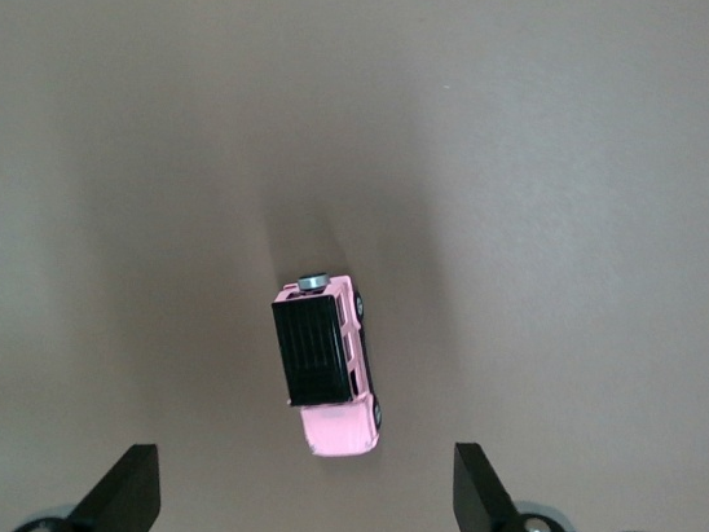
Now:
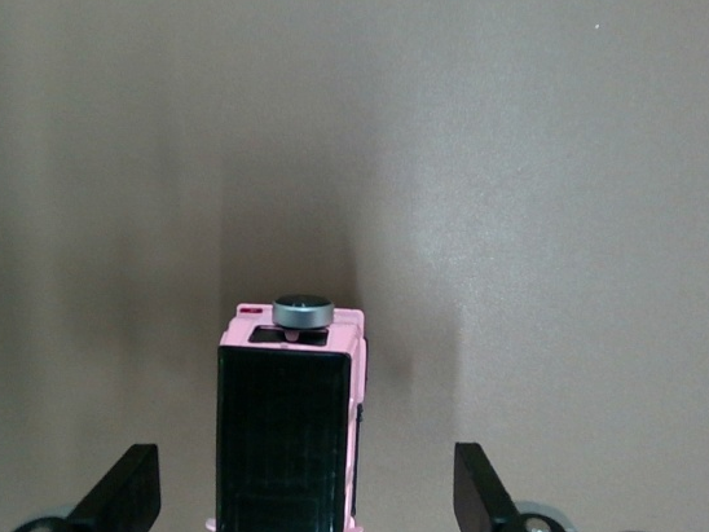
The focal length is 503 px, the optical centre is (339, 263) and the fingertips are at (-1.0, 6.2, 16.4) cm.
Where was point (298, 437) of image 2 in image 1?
[317, 341]
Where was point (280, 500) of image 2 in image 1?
[315, 375]
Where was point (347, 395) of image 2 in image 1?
[337, 316]
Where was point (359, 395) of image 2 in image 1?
[352, 319]
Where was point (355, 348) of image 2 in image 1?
[339, 293]
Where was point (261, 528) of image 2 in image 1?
[312, 391]
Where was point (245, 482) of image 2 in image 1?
[297, 368]
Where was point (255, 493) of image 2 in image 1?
[303, 373]
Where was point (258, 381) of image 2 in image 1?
[291, 317]
